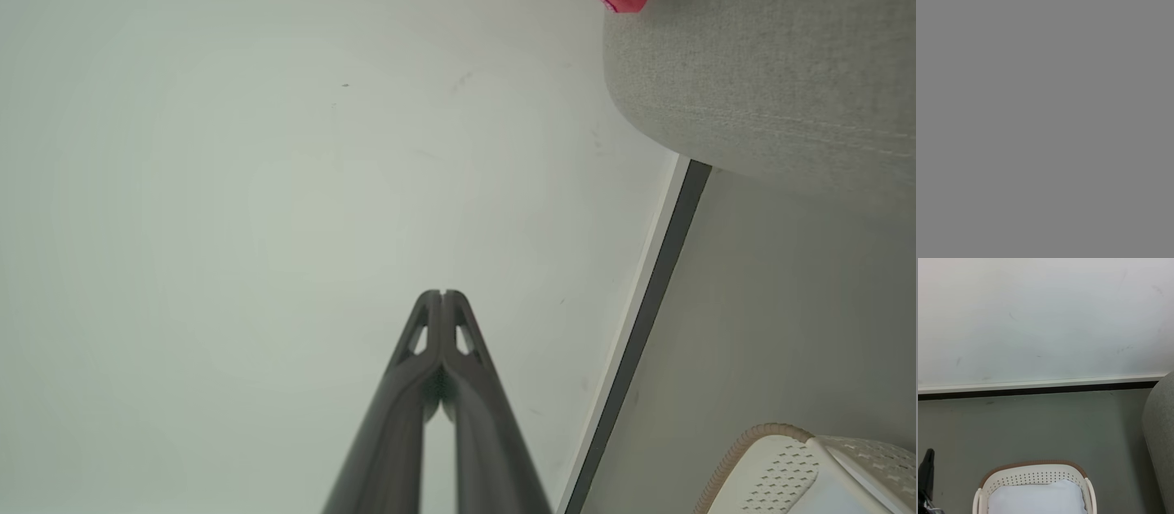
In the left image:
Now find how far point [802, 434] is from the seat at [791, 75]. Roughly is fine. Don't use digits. three hundred thirty-nine millimetres
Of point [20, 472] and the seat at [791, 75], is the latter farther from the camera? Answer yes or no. no
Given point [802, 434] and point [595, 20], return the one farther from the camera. point [595, 20]
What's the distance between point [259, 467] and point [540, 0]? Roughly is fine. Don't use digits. one thousand thirty-seven millimetres
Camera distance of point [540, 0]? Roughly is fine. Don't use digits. five hundred fifty-nine millimetres
